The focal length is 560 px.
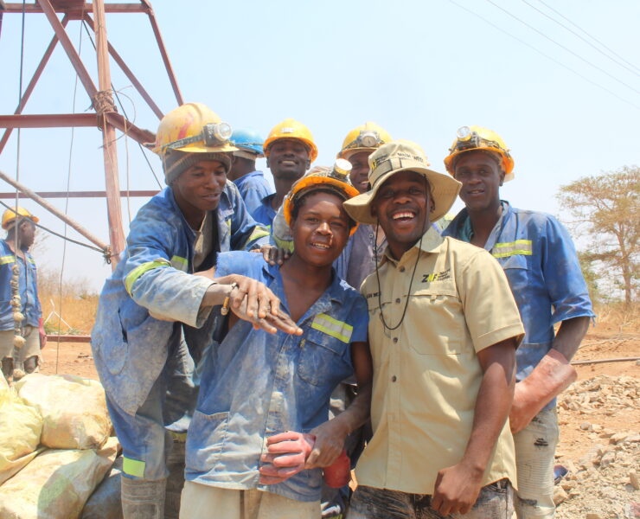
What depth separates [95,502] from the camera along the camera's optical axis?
3.54m

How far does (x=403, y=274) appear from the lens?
2.48 m

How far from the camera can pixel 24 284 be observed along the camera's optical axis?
26.2 feet

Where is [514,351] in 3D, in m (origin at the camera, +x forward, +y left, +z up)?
(2.19, -0.75, -0.36)

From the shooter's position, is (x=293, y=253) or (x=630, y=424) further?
(x=630, y=424)

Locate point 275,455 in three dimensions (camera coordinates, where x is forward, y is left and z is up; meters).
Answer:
(2.23, 0.18, -0.77)

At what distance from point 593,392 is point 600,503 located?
4540mm

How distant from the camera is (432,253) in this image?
2.42 m

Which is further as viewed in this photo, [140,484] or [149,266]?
[140,484]

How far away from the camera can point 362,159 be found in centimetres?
407

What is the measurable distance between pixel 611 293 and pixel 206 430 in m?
19.3

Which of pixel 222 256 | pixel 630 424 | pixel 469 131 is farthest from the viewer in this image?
pixel 630 424

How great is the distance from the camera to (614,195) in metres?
19.5

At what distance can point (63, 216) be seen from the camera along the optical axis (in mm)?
6359

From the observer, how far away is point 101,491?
3.61 m

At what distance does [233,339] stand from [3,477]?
202 centimetres

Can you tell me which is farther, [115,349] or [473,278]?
[115,349]

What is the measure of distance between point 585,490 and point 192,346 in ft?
11.7

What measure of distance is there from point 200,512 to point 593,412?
690 cm

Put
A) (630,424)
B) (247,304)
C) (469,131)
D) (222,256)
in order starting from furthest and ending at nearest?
(630,424)
(469,131)
(222,256)
(247,304)

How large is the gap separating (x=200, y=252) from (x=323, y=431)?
1.25 m

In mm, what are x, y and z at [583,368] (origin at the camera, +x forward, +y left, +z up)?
(10805, -5039, -2077)

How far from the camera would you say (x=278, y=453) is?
2225mm
